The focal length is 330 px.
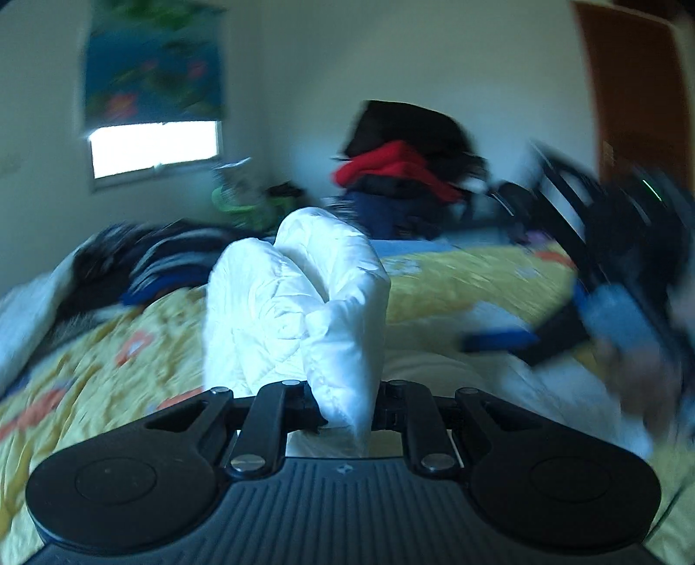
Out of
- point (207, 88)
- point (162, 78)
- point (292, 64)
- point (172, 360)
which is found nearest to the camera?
point (172, 360)

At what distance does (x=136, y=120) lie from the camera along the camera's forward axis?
5.279ft

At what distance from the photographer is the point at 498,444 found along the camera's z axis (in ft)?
0.20

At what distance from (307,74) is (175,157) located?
130.2cm

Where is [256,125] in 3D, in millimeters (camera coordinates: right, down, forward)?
(-784, -1452, 2559)

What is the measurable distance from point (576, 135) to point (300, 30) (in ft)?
7.81

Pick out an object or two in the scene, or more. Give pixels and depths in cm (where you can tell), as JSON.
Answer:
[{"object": "yellow bedspread", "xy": [109, 370], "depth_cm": 43.0}, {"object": "window", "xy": [154, 148]}, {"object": "wooden door", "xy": [634, 87]}, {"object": "white quilted jacket", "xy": [296, 296]}]

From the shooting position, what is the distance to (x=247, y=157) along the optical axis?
2.55 meters

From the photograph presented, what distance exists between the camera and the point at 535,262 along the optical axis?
2.313ft

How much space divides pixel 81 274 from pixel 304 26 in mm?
2700

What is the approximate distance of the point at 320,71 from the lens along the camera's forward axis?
2260mm

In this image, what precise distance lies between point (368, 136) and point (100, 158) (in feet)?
5.53

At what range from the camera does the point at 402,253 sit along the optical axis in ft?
2.86

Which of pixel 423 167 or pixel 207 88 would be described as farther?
pixel 207 88

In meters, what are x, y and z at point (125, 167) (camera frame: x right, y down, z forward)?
(-1.439, -0.796, 1.662)

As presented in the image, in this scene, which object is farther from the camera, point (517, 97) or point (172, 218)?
point (172, 218)

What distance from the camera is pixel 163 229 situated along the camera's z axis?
909 mm

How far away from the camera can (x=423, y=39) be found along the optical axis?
1.78 m
